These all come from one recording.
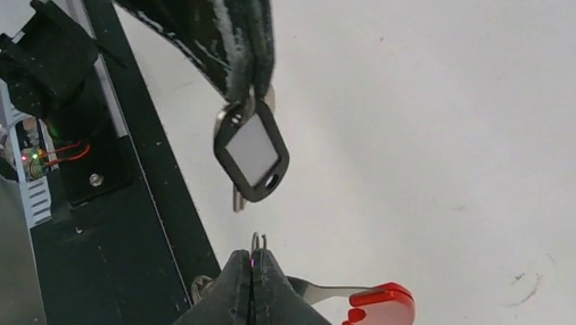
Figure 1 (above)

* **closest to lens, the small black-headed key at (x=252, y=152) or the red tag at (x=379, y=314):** The small black-headed key
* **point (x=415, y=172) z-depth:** 49 centimetres
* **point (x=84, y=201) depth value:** 49 centimetres
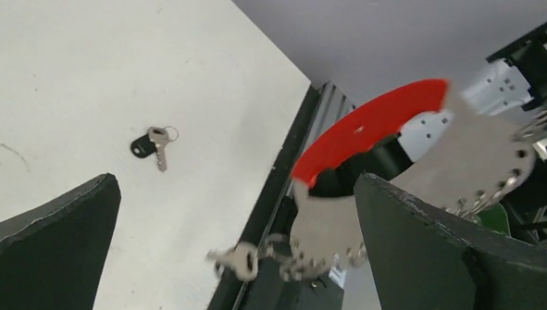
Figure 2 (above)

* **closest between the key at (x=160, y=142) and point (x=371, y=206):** Point (x=371, y=206)
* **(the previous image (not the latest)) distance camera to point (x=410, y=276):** 43 centimetres
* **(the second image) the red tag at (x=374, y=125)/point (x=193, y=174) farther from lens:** Point (x=193, y=174)
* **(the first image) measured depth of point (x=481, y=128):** 51 centimetres
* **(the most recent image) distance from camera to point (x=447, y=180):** 22 centimetres
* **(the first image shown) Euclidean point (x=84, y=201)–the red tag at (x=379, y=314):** 38 centimetres
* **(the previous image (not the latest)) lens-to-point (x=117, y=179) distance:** 50 centimetres
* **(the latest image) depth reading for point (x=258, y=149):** 55 centimetres
